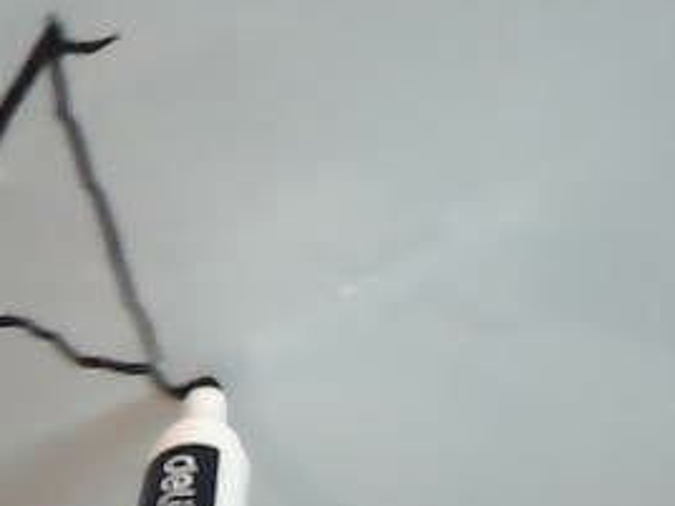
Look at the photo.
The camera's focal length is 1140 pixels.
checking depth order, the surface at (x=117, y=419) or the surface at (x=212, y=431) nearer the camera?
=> the surface at (x=212, y=431)
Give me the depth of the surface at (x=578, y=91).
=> about 14.8 cm
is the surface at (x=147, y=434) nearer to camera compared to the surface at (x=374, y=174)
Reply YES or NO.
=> NO
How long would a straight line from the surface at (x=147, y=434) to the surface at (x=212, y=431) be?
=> about 4.0 cm
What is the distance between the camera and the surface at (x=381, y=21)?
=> about 15.2 cm
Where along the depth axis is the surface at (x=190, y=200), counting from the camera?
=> about 17.1 cm
